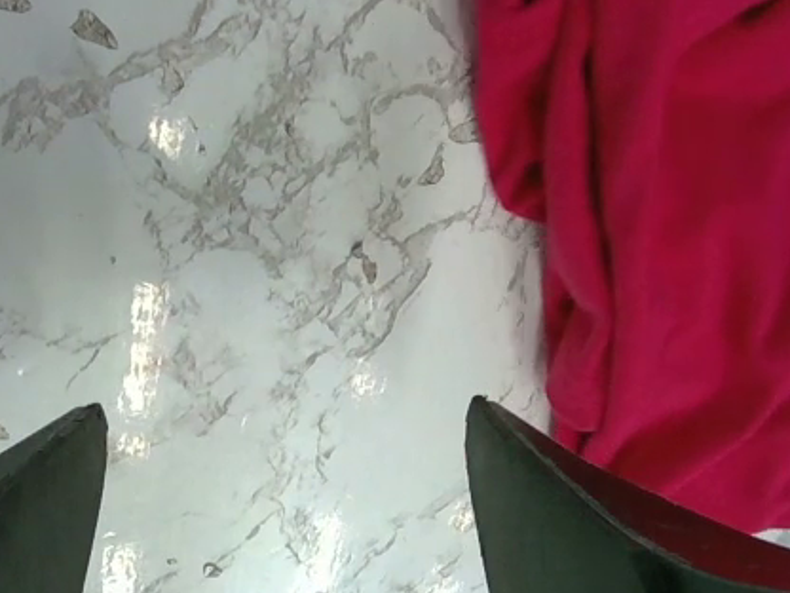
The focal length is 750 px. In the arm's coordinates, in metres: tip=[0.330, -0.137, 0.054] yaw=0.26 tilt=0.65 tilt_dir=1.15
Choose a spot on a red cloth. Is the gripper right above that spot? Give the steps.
Red cloth: pixel (684, 71)
Where the gripper would land: (208, 343)
Offset right in the picture ≈ 0.127 m
Offset up in the picture ≈ 0.062 m
Picture right, in the arm's axes = (cos(yaw), sin(yaw)) = (cos(0.26), sin(0.26)) = (0.966, 0.257)
Picture up, in the arm's axes = (-sin(yaw), cos(yaw)) = (-0.257, 0.966)
Move = offset right × picture right + offset up × picture up = 0.127 × (0.966, 0.257) + 0.062 × (-0.257, 0.966) = (0.107, 0.093) m
Target = tip + move = (0.330, -0.137) + (0.107, 0.093) = (0.437, -0.044) m
Length of the move = √(0.107² + 0.093²) = 0.142 m
Lined up (within 0.02 m)? 0.142 ≥ 0.02, so no
